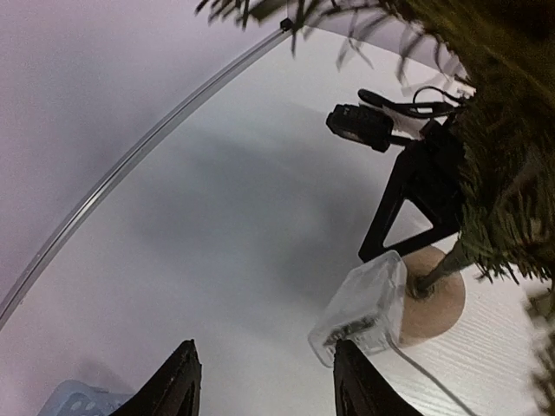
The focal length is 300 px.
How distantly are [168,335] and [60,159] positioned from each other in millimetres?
224

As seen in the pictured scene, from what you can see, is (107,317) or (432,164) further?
(107,317)

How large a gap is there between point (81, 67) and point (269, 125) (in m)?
0.23

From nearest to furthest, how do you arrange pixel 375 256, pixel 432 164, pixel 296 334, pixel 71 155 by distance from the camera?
1. pixel 432 164
2. pixel 375 256
3. pixel 296 334
4. pixel 71 155

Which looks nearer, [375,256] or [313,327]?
[375,256]

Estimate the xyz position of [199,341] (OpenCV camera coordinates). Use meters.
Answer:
(-0.057, 0.113, 0.218)

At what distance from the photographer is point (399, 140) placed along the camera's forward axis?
0.709ft

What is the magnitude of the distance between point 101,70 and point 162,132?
0.11 metres

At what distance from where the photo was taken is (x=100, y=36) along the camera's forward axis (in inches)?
9.59

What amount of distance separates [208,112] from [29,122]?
0.721ft

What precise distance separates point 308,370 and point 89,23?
38.0 centimetres

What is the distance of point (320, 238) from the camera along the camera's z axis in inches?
10.43

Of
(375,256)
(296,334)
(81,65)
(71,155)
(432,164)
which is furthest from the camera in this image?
(71,155)

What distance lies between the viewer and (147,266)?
0.26 meters

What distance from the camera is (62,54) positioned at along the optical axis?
21.7cm

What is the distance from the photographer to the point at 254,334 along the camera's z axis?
0.22 metres

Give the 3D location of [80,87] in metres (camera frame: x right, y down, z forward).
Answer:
(-0.202, -0.124, 0.254)

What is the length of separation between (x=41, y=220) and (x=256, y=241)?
25.4 cm

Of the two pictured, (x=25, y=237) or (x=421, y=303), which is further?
(x=25, y=237)

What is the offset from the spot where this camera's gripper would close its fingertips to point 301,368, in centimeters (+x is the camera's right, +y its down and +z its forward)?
(2.5, 7.6, 11.1)

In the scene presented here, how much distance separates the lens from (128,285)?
24.5cm

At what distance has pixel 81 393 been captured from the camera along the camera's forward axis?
122 millimetres

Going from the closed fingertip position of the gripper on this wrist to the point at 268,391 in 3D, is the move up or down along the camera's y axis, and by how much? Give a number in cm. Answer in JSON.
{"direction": "down", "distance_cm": 9.2}

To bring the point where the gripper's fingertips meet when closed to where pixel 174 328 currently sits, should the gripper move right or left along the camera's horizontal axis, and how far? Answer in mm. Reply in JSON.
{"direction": "left", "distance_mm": 79}

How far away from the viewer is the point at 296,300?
235mm

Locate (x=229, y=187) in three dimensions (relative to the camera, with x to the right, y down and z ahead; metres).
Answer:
(-0.041, -0.016, 0.300)

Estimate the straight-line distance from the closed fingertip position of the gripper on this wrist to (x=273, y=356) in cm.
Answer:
13.6
